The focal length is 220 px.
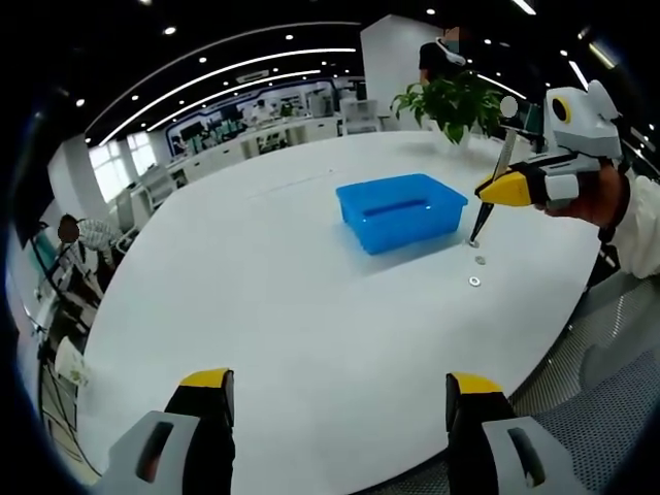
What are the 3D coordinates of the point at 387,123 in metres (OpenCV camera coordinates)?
(0.624, -2.026, 2.516)

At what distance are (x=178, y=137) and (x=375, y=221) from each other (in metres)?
5.992

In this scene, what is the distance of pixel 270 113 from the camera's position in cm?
414.0

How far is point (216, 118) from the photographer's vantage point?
12.158 feet

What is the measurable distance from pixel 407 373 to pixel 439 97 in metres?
0.721

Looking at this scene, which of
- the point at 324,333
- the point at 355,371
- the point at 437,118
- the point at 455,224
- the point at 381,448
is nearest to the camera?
the point at 381,448

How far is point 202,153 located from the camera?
76.11 inches

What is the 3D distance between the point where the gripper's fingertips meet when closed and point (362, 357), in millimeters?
69

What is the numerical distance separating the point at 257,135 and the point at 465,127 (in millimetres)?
2615

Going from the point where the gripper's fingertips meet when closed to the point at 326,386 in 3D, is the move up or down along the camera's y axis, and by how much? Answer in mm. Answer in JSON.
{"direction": "down", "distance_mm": 41}

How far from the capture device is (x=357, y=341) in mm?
191

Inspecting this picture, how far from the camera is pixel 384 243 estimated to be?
26.6cm

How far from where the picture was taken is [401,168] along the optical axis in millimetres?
514

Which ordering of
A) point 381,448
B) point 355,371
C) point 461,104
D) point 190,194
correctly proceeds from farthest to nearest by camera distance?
point 190,194 → point 461,104 → point 355,371 → point 381,448

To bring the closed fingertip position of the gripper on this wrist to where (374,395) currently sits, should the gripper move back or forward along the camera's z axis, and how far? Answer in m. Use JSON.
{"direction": "forward", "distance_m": 0.037}

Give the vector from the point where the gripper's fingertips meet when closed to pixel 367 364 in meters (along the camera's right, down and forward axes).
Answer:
(0.018, 0.025, 0.059)

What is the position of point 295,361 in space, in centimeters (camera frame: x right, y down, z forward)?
(-4.3, 8.5, 18.2)

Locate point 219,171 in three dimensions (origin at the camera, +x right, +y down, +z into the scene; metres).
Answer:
(-0.572, -0.446, 0.820)

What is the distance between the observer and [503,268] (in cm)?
23.1

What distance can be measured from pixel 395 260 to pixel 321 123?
2.653 m

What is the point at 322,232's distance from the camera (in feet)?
1.070

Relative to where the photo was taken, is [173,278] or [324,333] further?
[173,278]

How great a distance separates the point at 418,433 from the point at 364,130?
2.993 meters

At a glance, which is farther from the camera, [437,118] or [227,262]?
[437,118]

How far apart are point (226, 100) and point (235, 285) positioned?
234.14 inches

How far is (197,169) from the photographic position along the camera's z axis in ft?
6.511
